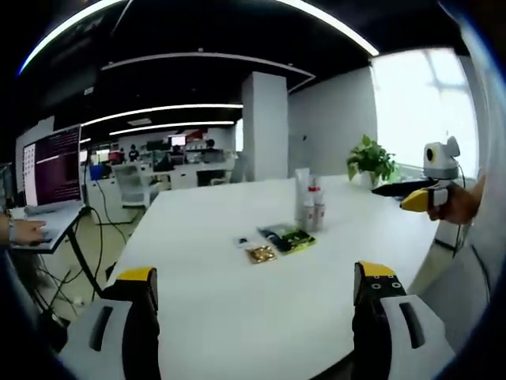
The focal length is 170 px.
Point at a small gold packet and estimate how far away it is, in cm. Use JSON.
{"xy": [262, 253], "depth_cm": 38.1}
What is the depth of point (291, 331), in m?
0.173
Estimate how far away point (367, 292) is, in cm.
6.2
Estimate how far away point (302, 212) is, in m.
0.471
